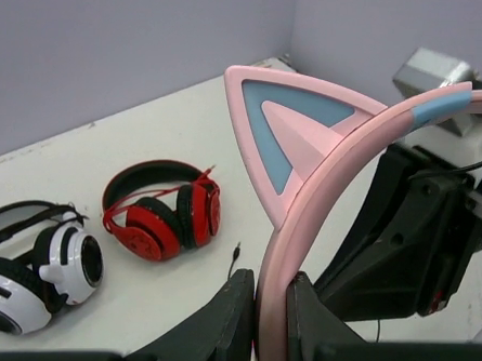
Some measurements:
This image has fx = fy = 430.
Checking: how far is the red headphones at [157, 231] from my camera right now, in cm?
Depth: 53.4 centimeters.
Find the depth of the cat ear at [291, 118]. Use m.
0.128 meters or so.
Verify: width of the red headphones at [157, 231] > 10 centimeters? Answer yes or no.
yes
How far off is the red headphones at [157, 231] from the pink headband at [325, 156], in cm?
Estimated: 44.1 centimeters.
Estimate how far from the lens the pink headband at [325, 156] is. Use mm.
About 129 millimeters.
